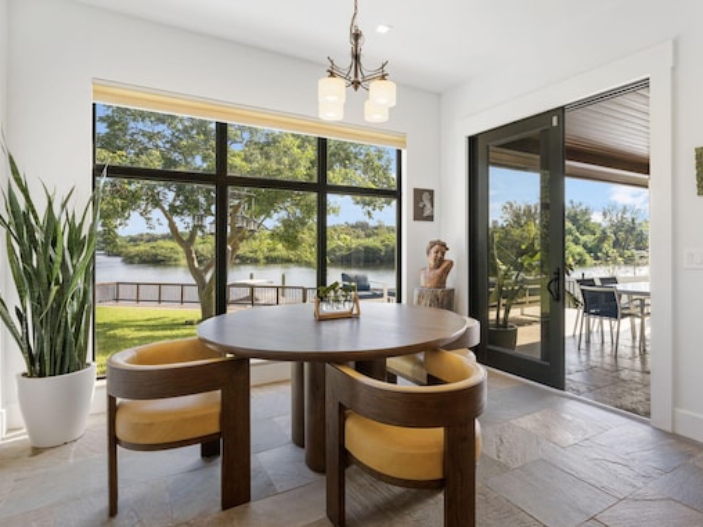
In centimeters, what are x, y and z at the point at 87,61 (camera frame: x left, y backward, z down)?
(185, -297, -143)

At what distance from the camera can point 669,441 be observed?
233cm

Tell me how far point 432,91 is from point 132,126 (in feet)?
9.54

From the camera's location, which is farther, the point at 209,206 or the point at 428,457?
the point at 209,206

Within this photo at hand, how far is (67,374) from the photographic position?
259 cm

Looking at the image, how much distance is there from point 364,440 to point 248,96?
299 cm

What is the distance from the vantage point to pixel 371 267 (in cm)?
431

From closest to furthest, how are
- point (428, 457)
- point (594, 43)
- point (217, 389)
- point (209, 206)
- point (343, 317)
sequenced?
point (428, 457) → point (217, 389) → point (343, 317) → point (594, 43) → point (209, 206)

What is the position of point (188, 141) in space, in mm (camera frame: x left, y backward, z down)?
(1345, -3458, -1023)

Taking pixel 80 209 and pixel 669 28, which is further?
pixel 80 209

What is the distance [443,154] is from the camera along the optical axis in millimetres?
4345

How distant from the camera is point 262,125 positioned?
11.7ft

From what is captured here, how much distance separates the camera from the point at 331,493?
1.75 metres

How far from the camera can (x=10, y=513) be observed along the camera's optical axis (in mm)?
1966

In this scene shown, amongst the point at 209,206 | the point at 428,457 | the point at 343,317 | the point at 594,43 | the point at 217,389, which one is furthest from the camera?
the point at 209,206

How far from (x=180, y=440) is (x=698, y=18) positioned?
364 cm

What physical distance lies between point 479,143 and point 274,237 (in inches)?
87.9

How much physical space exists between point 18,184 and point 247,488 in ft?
6.84

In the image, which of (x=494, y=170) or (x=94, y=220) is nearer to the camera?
(x=94, y=220)

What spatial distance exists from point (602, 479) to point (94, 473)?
2630 mm

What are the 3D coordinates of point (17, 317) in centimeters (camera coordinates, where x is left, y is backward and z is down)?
(200, -262, 32)

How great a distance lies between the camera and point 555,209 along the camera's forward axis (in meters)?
3.13

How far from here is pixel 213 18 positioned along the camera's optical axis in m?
3.05
